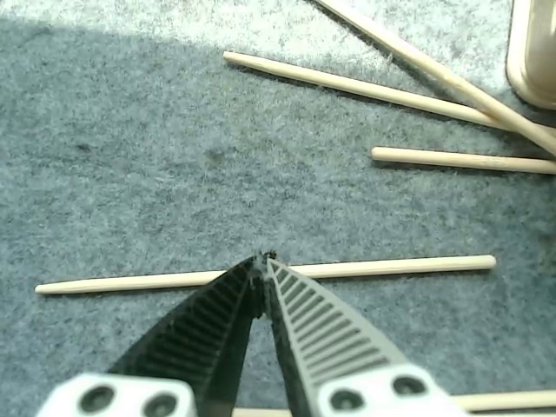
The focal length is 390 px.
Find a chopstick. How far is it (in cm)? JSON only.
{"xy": [290, 71], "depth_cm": 17.7}
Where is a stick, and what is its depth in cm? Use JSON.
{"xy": [344, 269], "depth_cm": 16.2}
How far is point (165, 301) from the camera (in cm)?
16.8
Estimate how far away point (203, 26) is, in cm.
18.9
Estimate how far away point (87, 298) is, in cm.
17.1
